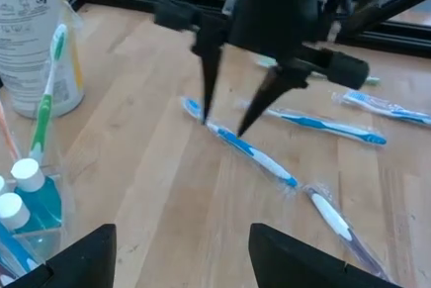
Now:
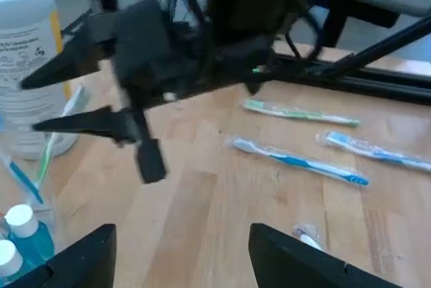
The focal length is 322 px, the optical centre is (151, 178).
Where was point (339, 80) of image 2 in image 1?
[359, 35]
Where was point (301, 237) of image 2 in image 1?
[313, 197]
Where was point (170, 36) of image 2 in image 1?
moved
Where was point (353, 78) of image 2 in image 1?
[374, 33]
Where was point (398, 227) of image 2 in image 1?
[414, 187]
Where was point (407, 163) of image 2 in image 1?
[429, 122]
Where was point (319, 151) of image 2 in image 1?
[335, 111]
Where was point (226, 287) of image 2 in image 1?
[235, 245]
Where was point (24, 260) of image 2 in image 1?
[31, 214]
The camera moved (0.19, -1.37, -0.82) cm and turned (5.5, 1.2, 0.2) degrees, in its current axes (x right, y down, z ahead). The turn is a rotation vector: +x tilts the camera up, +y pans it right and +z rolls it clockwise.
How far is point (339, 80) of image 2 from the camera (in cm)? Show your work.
Match in image 1: (359, 35)
Lens distortion: small
With the camera's turn undone = (359, 35) rotated by (-5.5, -1.2, -0.2) degrees = (342, 71)
Shift in y = 71 - 80 = -9 px, too small to triangulate
Estimated depth ≈ 57.9 cm
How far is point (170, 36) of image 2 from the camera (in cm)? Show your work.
Match in image 1: it moved, so can't triangulate
Estimated depth ≈ 19.7 cm
